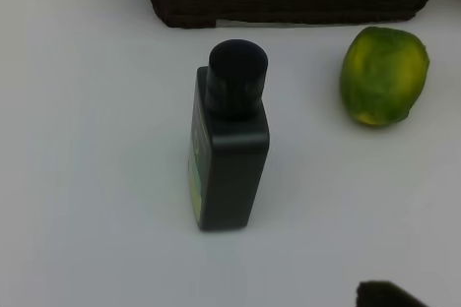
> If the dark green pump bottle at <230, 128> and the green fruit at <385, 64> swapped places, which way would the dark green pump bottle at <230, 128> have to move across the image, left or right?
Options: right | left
right
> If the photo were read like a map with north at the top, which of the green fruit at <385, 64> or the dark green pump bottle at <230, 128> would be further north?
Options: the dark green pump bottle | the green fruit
the green fruit
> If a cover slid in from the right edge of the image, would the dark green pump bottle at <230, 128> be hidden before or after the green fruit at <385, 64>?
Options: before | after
after
